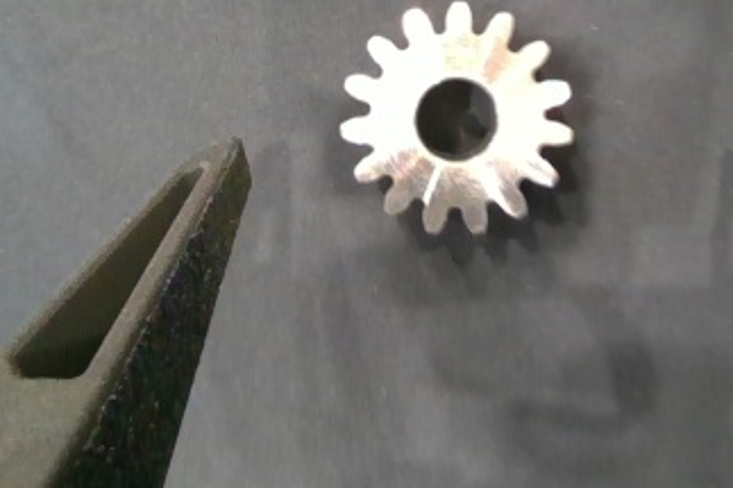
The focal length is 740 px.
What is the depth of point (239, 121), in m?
0.159
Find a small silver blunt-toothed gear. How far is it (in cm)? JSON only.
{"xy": [457, 128], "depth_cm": 15.0}
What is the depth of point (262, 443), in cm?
16.9
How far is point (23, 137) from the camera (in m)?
0.158
